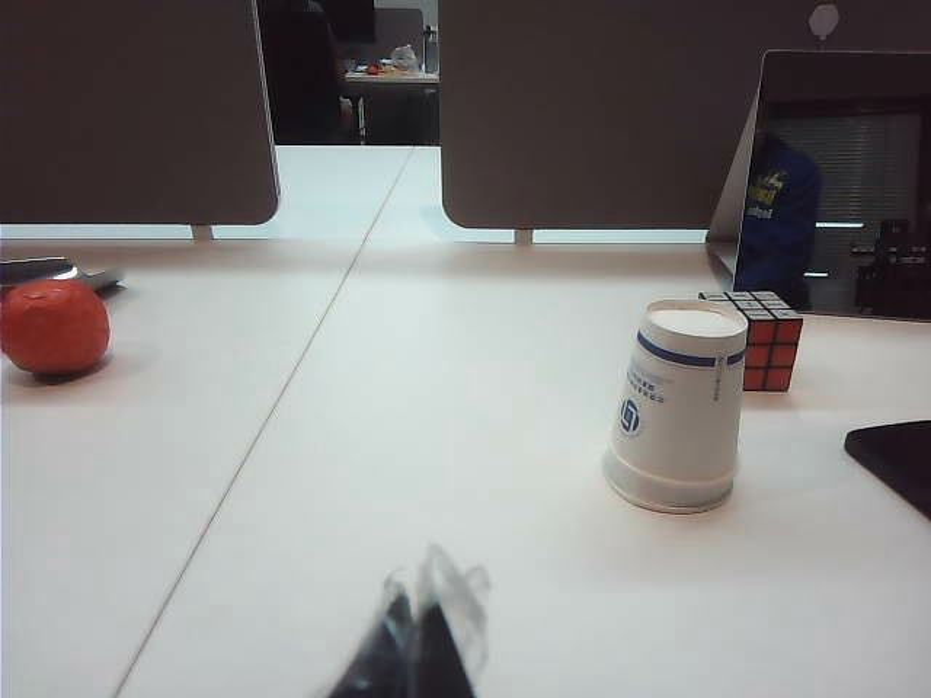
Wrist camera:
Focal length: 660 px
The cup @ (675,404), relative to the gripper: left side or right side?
right
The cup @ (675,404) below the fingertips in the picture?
no
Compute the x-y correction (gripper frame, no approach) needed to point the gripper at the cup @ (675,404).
10.9 cm right, 11.1 cm down
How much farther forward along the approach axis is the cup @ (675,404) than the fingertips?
22.2 cm
